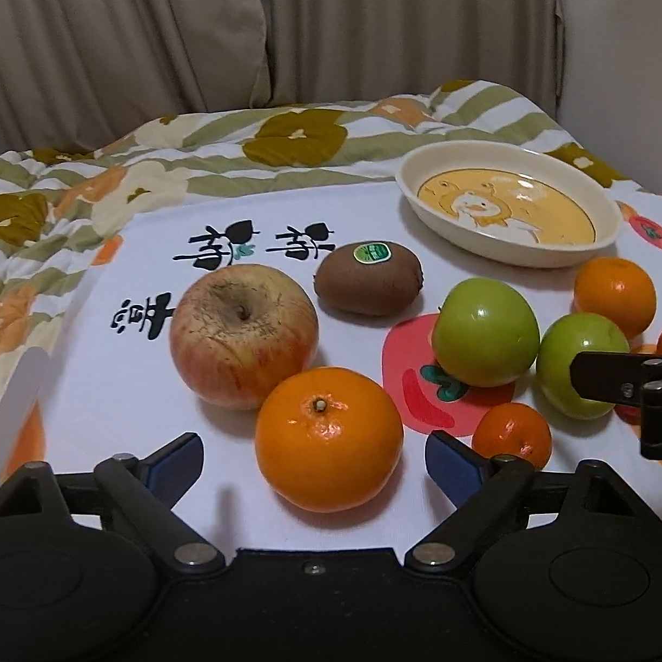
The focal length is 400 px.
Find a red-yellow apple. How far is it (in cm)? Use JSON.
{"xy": [244, 325], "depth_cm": 17.4}
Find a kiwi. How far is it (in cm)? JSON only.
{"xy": [376, 279], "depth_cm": 22.4}
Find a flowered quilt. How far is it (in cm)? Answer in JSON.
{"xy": [39, 216], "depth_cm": 83.9}
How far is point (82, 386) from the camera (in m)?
0.23
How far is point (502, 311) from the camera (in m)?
0.18
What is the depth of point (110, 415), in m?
0.22
